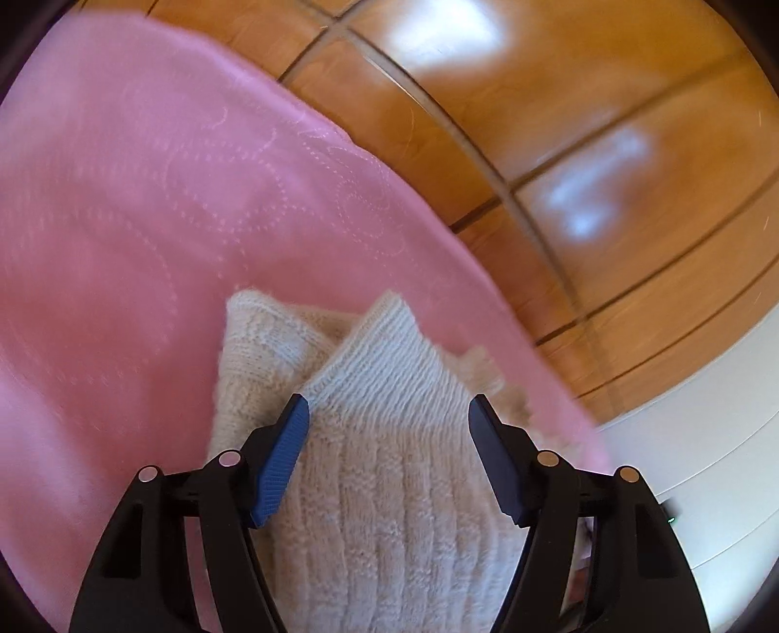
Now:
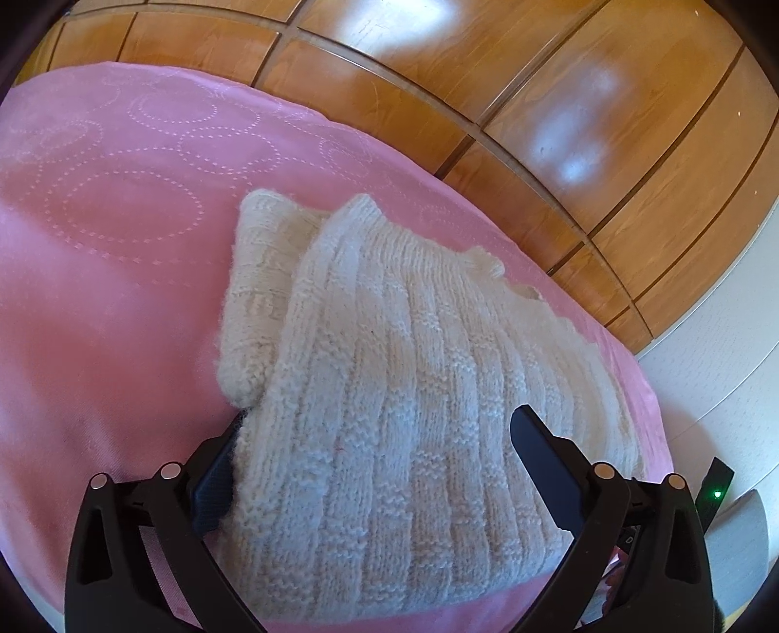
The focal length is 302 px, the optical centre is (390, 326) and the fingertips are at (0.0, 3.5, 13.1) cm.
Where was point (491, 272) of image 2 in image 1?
[487, 388]
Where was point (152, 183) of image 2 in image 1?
[117, 243]
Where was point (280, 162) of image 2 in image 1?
[285, 213]
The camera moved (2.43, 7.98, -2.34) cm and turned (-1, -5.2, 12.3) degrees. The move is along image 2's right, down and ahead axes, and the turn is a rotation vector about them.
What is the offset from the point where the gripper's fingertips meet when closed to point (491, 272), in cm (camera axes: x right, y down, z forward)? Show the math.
Match in image 1: (487, 388)
Lens distortion: small
With the camera's turn undone = (487, 388) rotated by (1, 5.2, -12.3) degrees = (529, 359)
Disparity in y = 359 − 272 = 87 px
Pixels from centre = 359 − 326 = 33 px
Depth = (focal length × move down − pixels from centre × move ahead) / disparity = (302 × 7.98 − 33 × (-2.34)) / 87 = (2409.96 − (-77.22)) / 87 = 2487.18 / 87 = 28.6 cm
Right of the camera ≈ 10.1 cm
Down from the camera ≈ -5.4 cm
Offset = (right, down, depth) − fingertips = (10.1, -5.4, 28.6) − (0.0, 3.5, 13.1) = (10.1, -8.9, 15.5) cm
Between the fingers? no
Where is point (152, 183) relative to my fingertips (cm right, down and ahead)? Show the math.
Match in image 1: (117, 243)
Lens distortion: too large to triangulate
Estimated depth ≈ 13.6 cm
Right of the camera ≈ -15.9 cm
Down from the camera ≈ -9.6 cm
Offset = (right, down, depth) − fingertips = (-15.9, -9.6, 13.6) − (0.0, 3.5, 13.1) = (-15.9, -13.1, 0.5) cm
Between the fingers? no
